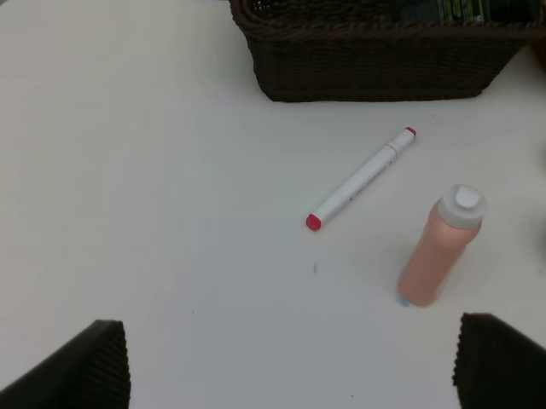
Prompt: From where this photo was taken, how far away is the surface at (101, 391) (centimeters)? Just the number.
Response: 10.6

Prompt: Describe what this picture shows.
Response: A dark woven basket, a white marker with red ends and a small pinkish bottle with a white cap are on a white table, with dark gripper fingers at the lower corners.

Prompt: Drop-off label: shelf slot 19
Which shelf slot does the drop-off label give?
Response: The label gives shelf slot 19.

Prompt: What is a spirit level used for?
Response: It is used to check whether a surface is perfectly horizontal or vertical.

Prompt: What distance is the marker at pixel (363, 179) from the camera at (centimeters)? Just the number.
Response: 45.9

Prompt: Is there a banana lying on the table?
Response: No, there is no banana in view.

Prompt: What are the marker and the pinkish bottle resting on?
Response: On a white table.

